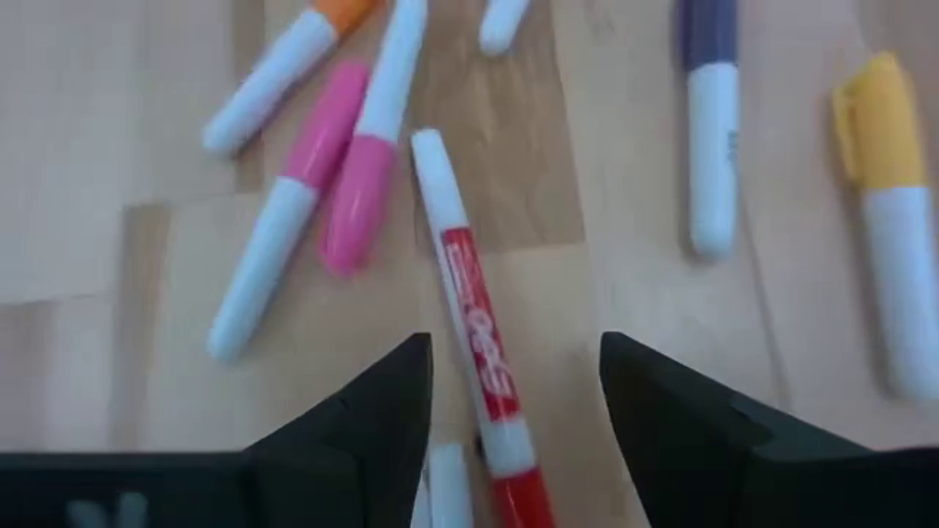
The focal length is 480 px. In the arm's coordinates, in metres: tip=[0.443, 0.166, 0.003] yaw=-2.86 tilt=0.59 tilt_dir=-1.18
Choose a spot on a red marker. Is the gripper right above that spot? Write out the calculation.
Red marker: at (480, 352)
Going straight down, the gripper lands at: (516, 351)
Offset right in the picture ≈ -0.009 m
Offset up in the picture ≈ -0.001 m
Picture right, in the arm's axes = (cos(yaw), sin(yaw)) = (cos(-2.86), sin(-2.86)) = (-0.961, -0.278)
Picture up, in the arm's axes = (-sin(yaw), cos(yaw)) = (0.278, -0.961)
Move = offset right × picture right + offset up × picture up = -0.009 × (-0.961, -0.278) + (-0.001) × (0.278, -0.961) = (0.008, 0.003) m
Target = tip + move = (0.443, 0.166) + (0.008, 0.003) = (0.451, 0.169) m
Distance to move = √(0.008² + 0.003²) = 0.009 m
Lined up (within 0.02 m)? 0.009 < 0.02, so yes
